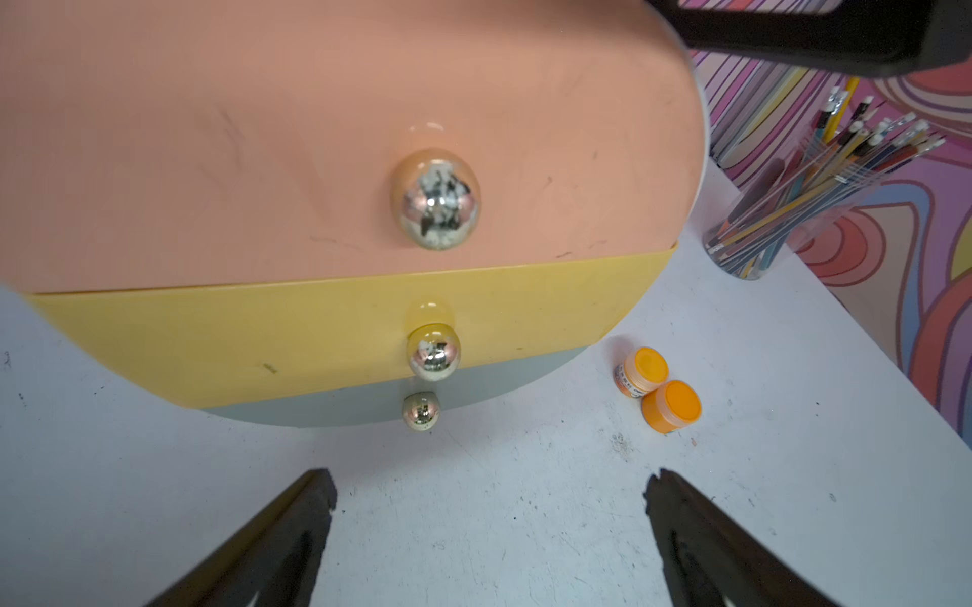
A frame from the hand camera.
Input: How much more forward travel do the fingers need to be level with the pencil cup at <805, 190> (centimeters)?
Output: Approximately 28.6 centimeters.
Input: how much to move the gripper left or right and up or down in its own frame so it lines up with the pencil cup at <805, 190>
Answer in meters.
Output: Right 0.317 meters, up 0.025 meters.
